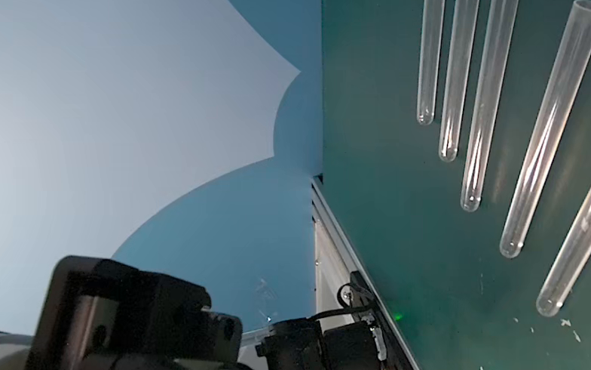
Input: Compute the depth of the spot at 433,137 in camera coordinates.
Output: The picture puts the spot at 433,137 at a depth of 15.6 in.
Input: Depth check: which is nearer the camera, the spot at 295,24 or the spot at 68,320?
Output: From the camera's viewpoint, the closer of the spot at 295,24 and the spot at 68,320 is the spot at 68,320.
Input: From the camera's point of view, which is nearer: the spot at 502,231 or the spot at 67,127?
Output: Comparing how far the spot at 502,231 and the spot at 67,127 are from the camera, the nearer is the spot at 502,231.
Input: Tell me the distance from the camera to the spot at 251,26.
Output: The camera is separated from the spot at 251,26 by 26.6 in.
